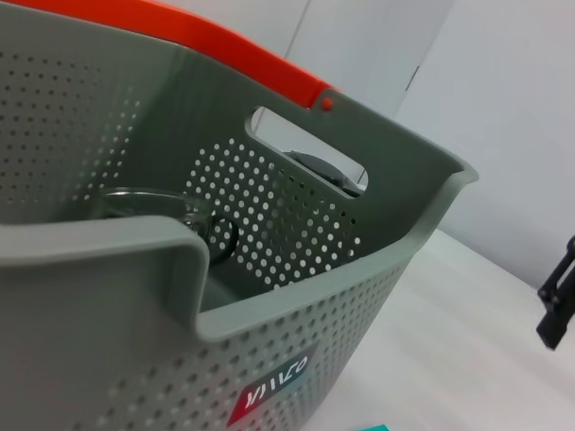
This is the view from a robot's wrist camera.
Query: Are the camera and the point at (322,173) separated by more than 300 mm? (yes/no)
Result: Yes
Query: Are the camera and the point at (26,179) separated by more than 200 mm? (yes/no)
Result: Yes
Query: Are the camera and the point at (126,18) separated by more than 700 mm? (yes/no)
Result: No
